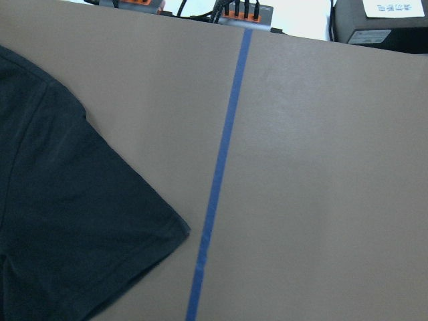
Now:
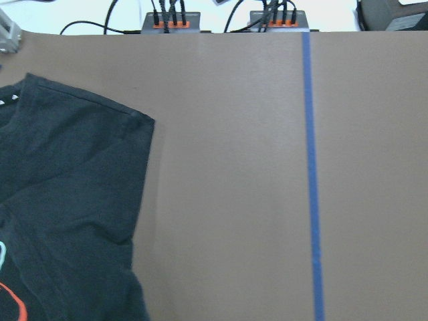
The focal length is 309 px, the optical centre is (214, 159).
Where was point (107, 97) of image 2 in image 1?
[34, 63]
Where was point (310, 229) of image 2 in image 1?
[197, 231]
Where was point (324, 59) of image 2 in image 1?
[260, 61]
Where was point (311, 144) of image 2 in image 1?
[223, 147]
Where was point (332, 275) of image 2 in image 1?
[205, 282]
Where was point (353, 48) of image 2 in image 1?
[294, 54]
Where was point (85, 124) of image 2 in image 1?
[5, 86]
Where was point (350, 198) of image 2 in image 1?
[245, 209]
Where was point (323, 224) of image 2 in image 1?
[211, 229]
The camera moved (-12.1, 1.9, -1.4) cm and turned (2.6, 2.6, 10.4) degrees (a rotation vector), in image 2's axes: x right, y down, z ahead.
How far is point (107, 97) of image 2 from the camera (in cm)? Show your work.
Same point in image 1: (34, 63)
Lens distortion: small
With the camera's turn undone = (34, 63) rotated by (-2.6, -2.6, -10.4) degrees = (3, 111)
Disparity in x = 3 - 107 = -104 px
Pixels from centre = 3 - 214 = -211 px
Depth = (focal length * move right - pixels from centre * move ahead) / disparity = (309 * (-12.1) - (-211) * (-1.4)) / (-104) = (-3738.9 - 295.4) / (-104) = -4034.3 / (-104) = 38.8 cm
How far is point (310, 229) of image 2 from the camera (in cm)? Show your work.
Same point in image 1: (197, 231)
Lens distortion: small
With the camera's turn undone = (197, 231) rotated by (-2.6, -2.6, -10.4) degrees = (197, 249)
Disparity in x = 197 - 310 = -113 px
Pixels from centre = 197 - 214 = -17 px
Depth = (focal length * move right - pixels from centre * move ahead) / disparity = (309 * (-12.1) - (-17) * (-1.4)) / (-113) = (-3738.9 - 23.8) / (-113) = -3762.7 / (-113) = 33.3 cm
